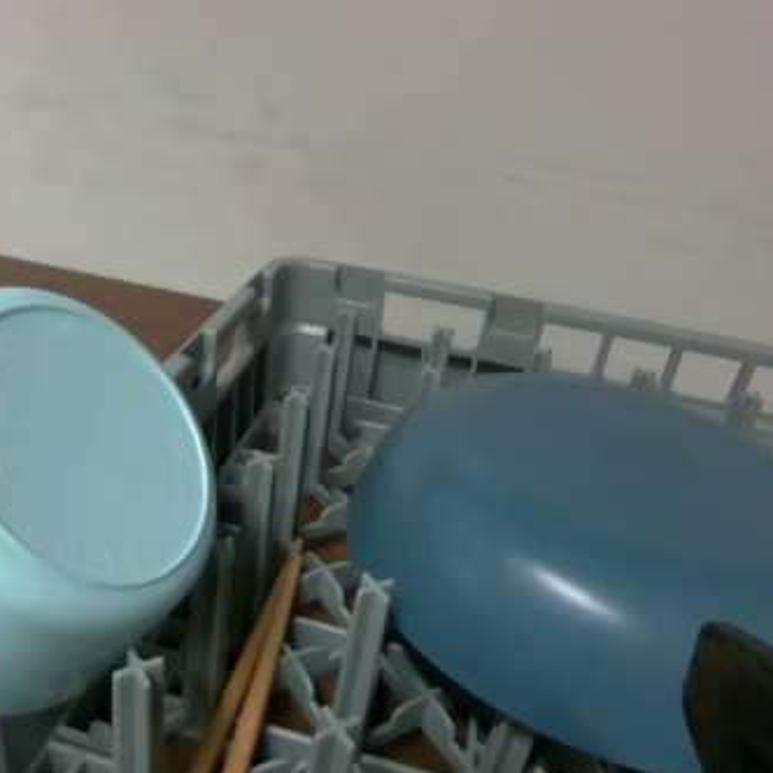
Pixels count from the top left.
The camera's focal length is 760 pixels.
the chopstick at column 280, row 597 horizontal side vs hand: left
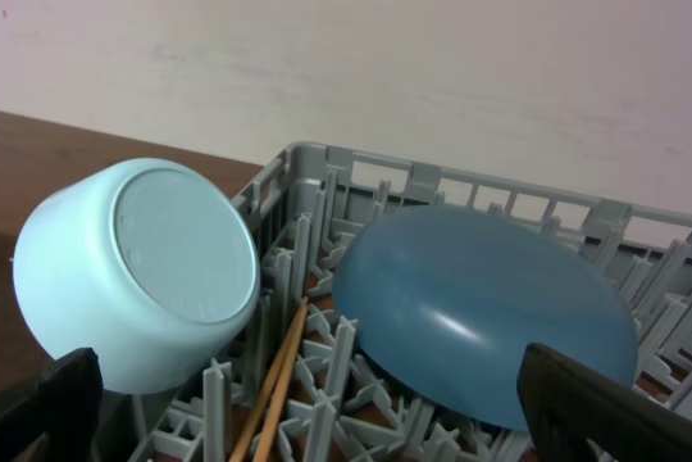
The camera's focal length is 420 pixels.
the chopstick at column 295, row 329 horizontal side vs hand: left
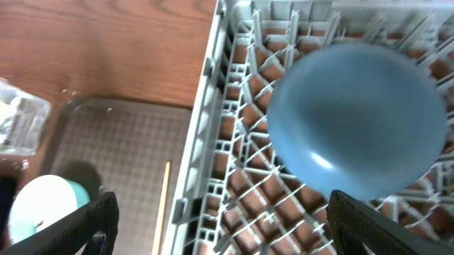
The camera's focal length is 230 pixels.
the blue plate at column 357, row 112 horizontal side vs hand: right
